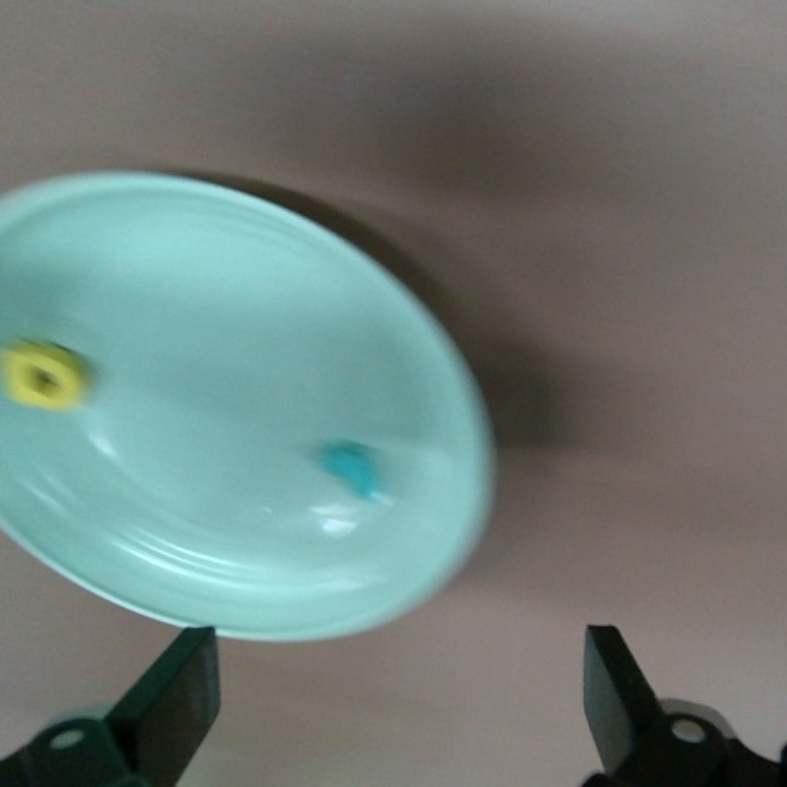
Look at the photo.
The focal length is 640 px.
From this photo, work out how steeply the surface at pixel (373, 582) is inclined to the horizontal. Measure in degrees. 50
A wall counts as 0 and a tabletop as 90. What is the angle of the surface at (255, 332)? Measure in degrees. 88
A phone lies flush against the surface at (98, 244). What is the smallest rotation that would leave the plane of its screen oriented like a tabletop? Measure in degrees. 25
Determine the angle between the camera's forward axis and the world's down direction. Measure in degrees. 33
